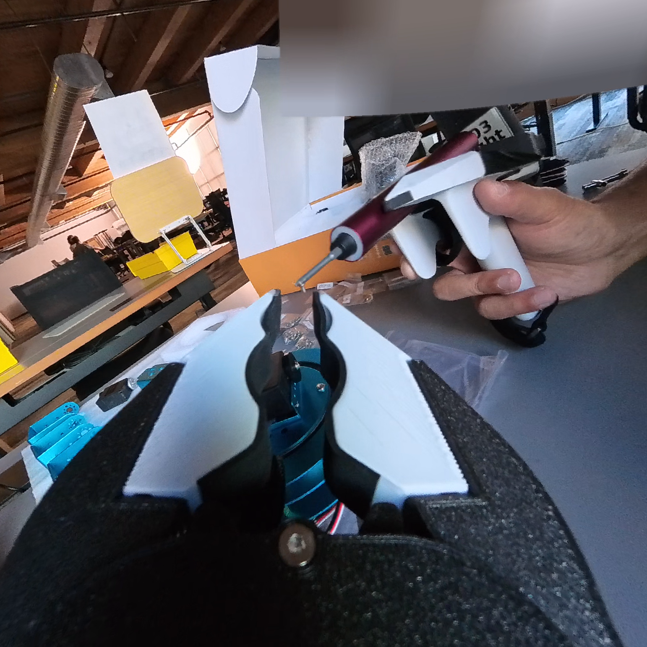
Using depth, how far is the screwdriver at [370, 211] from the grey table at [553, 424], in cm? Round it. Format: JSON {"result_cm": 17}
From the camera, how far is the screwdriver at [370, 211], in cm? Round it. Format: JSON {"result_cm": 17}
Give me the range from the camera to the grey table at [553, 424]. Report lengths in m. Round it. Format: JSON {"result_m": 0.21}
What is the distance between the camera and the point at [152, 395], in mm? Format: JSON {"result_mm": 80}
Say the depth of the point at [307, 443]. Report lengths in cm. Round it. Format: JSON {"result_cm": 17}
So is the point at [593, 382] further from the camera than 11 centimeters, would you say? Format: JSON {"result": true}
